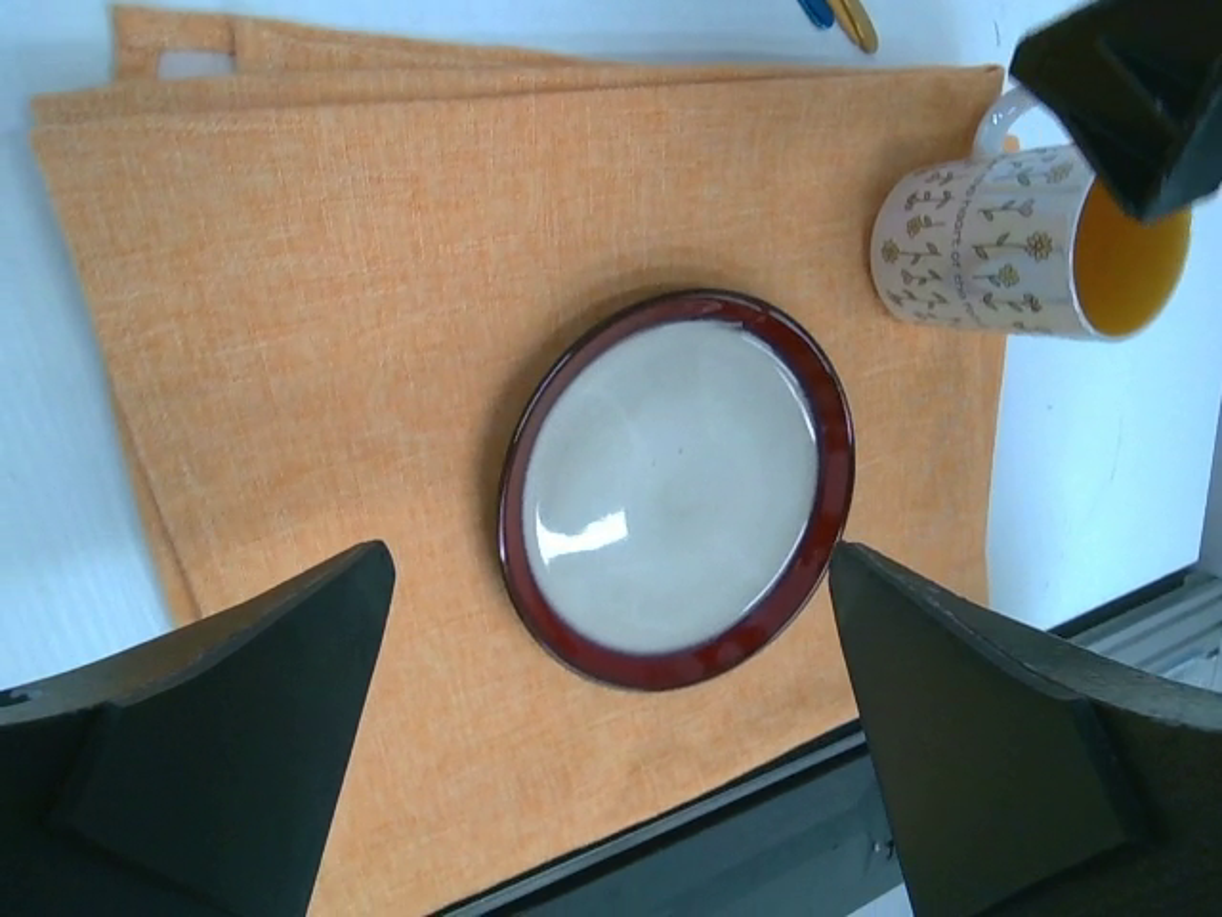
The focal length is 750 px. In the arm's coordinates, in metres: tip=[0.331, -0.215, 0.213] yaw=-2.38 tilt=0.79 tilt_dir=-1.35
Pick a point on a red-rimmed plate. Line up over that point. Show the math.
Red-rimmed plate: pixel (676, 486)
Going straight down, the gripper lands at: (405, 417)
Gap right in the image ≈ 0.129 m
Gap up in the image ≈ -0.043 m
Image right, in the arm's axes = (cos(yaw), sin(yaw)) = (cos(-2.38), sin(-2.38)) = (-0.724, -0.690)
Image up, in the arm's axes = (-sin(yaw), cos(yaw)) = (0.690, -0.724)
Move = gap right × image right + gap up × image up = 0.129 × (-0.724, -0.690) + (-0.043) × (0.690, -0.724) = (-0.123, -0.058) m
Goal = tip + move = (0.331, -0.215) + (-0.123, -0.058) = (0.208, -0.273) m
Distance to move = √((-0.123)² + (-0.058)²) = 0.136 m
Lined up already (within 0.02 m)? 0.136 ≥ 0.02, so no
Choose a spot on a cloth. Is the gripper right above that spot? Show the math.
Cloth: pixel (337, 285)
Going straight down, the gripper lands at: (405, 417)
Gap right in the image ≈ -0.024 m
Gap up in the image ≈ 0.055 m
Image right, in the arm's axes = (cos(yaw), sin(yaw)) = (cos(-2.38), sin(-2.38)) = (-0.724, -0.690)
Image up, in the arm's axes = (-sin(yaw), cos(yaw)) = (0.690, -0.724)
Move = gap right × image right + gap up × image up = -0.024 × (-0.724, -0.690) + 0.055 × (0.690, -0.724) = (0.055, -0.023) m
Goal = tip + move = (0.331, -0.215) + (0.055, -0.023) = (0.386, -0.238) m
Distance to move = √(0.055² + (-0.023)²) = 0.060 m
Lined up (within 0.02 m)? 0.060 ≥ 0.02, so no
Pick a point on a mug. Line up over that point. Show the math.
Mug: pixel (999, 239)
Going straight down, the gripper lands at: (405, 417)
Gap right in the image ≈ 0.251 m
Gap up in the image ≈ 0.075 m
Image right, in the arm's axes = (cos(yaw), sin(yaw)) = (cos(-2.38), sin(-2.38)) = (-0.724, -0.690)
Image up, in the arm's axes = (-sin(yaw), cos(yaw)) = (0.690, -0.724)
Move = gap right × image right + gap up × image up = 0.251 × (-0.724, -0.690) + 0.075 × (0.690, -0.724) = (-0.130, -0.227) m
Goal = tip + move = (0.331, -0.215) + (-0.130, -0.227) = (0.201, -0.442) m
Distance to move = √((-0.130)² + (-0.227)²) = 0.262 m
Lined up already (within 0.02 m)? 0.262 ≥ 0.02, so no
